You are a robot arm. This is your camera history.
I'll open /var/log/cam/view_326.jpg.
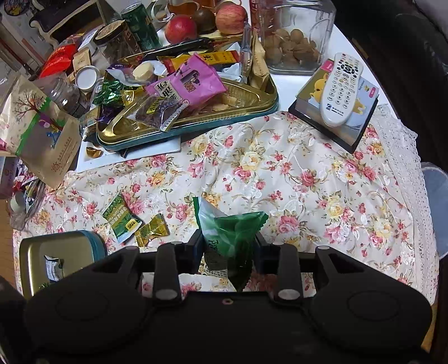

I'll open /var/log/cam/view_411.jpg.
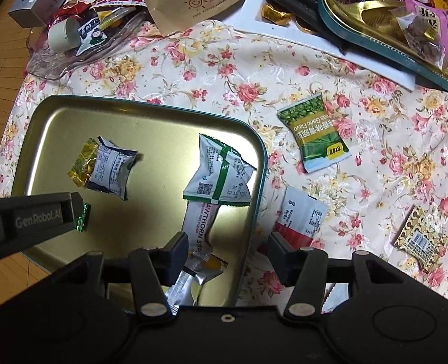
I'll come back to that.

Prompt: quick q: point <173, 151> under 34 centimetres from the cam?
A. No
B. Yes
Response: B

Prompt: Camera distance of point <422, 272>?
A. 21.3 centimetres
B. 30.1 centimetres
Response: A

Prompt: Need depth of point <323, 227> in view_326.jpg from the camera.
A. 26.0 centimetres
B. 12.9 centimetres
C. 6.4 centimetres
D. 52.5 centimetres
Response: A

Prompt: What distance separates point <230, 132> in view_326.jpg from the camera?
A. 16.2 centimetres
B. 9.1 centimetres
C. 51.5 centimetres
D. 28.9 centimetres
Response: D

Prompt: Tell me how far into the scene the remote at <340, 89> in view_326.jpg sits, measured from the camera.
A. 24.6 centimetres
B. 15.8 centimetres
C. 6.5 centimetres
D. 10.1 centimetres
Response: A

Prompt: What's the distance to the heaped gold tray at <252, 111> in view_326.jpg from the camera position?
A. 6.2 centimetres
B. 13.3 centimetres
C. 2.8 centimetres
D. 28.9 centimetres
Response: D

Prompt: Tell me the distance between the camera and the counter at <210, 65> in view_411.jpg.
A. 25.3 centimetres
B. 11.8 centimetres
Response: A

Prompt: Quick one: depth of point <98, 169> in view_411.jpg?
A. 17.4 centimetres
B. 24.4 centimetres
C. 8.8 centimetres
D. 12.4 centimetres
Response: B

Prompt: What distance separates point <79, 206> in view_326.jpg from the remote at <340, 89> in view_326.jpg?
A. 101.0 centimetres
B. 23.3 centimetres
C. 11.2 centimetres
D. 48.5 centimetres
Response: D

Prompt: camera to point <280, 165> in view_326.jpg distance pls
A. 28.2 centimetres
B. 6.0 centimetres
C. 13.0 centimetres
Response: A

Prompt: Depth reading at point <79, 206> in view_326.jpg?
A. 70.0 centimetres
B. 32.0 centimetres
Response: B

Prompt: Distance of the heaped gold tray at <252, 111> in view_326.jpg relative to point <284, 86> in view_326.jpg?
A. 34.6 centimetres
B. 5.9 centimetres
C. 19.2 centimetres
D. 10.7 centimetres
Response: D

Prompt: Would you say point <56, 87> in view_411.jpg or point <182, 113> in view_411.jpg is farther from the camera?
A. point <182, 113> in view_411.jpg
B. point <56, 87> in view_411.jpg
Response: B

